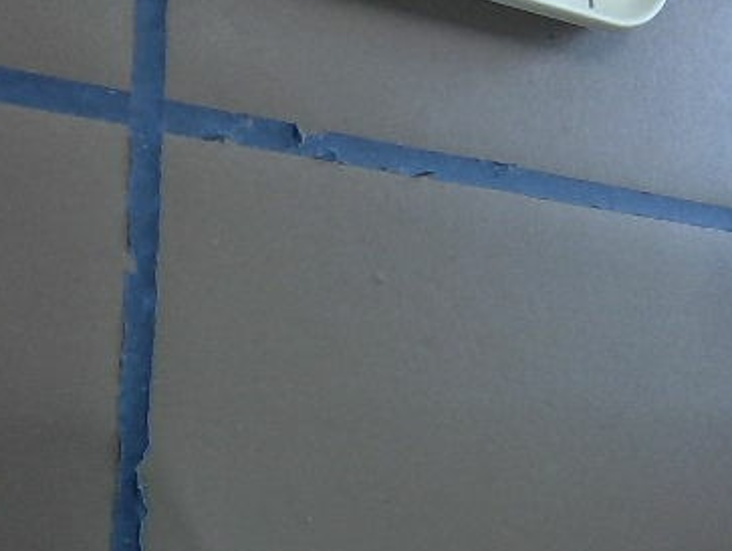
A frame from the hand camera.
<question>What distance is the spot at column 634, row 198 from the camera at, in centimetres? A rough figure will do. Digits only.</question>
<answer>37</answer>
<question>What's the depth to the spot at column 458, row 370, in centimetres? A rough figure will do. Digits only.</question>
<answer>32</answer>
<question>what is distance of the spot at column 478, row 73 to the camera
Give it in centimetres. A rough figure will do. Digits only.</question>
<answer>34</answer>
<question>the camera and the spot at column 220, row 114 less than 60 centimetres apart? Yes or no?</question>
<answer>yes</answer>
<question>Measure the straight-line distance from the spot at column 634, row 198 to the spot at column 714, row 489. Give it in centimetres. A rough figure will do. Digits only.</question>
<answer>12</answer>
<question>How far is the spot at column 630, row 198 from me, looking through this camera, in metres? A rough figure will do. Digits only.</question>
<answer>0.37</answer>
